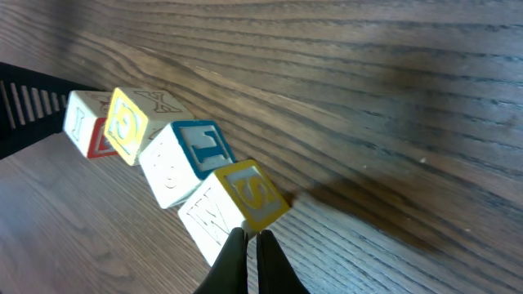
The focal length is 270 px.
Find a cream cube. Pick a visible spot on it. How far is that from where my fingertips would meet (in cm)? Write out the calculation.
Where the fingertips would meet: at (258, 243), depth ≈ 9.5 cm
Cream cube: at (87, 105), depth ≈ 15.0 cm
Forward = object depth − fingertip depth = 15.0 − 9.5 = 5.5 cm
Right of the fingertips ≈ -9.8 cm
Down from the fingertips ≈ -5.8 cm
Distance = √(forward² + right² + down²) = √(5.5² + (-9.8)² + (-5.8)²) = 12.6 cm
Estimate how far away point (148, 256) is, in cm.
18.7
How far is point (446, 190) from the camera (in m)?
0.089
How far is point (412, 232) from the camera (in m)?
0.096
